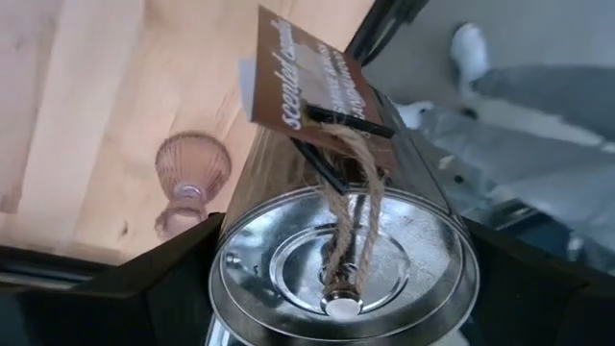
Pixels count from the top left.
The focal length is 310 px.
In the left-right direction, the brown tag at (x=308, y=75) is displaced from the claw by 1.0 cm left.
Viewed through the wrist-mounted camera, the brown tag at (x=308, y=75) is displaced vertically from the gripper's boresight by 5.2 cm up.
